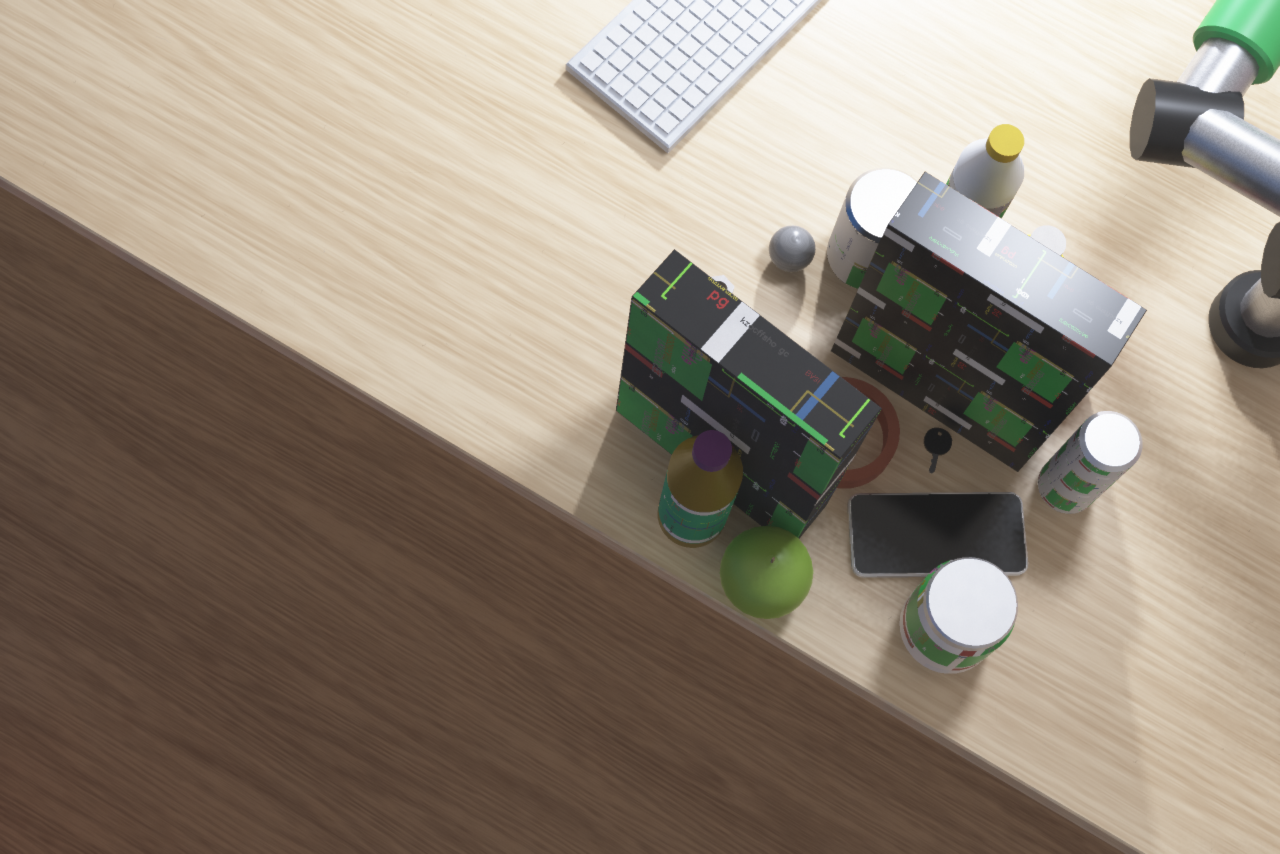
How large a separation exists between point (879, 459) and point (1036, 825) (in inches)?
37.37

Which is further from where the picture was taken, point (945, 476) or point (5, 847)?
point (5, 847)

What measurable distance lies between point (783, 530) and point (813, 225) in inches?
12.50

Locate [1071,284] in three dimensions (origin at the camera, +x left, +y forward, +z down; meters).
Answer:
(-0.328, 1.342, -0.108)

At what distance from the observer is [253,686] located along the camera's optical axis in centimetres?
230.1

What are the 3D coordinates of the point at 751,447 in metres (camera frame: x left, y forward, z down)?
(-0.089, 1.407, 0.016)

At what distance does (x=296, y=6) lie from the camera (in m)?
1.69

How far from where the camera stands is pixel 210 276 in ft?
5.23

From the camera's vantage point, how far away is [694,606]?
236.9 cm

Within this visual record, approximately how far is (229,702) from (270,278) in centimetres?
87.5

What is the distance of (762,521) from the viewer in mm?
1536

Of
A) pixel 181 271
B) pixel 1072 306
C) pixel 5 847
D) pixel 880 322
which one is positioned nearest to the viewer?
pixel 1072 306

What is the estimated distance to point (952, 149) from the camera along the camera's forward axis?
5.509 ft

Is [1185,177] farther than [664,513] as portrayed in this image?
Yes

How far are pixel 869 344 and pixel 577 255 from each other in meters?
0.28

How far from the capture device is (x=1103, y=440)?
145.0 cm

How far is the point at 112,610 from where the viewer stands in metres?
2.32

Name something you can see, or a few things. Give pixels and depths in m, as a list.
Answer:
- key [937, 445]: 1.580 m
- box [981, 323]: 1.390 m
